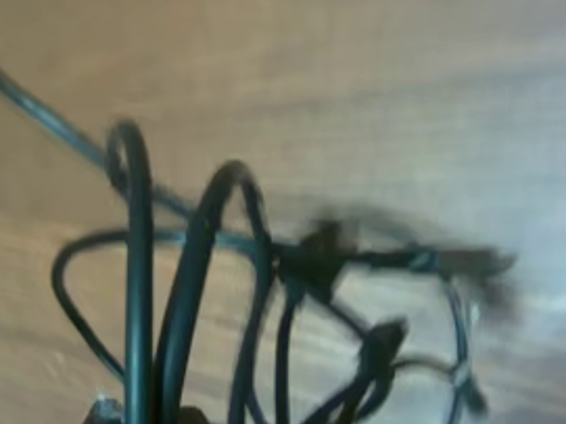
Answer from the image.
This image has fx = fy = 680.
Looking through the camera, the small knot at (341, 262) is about 36.0 centimetres away.
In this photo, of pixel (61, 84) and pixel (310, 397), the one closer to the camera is pixel (310, 397).
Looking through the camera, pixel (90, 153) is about 41.8 centimetres away.
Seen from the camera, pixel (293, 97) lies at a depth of 37.7 centimetres.
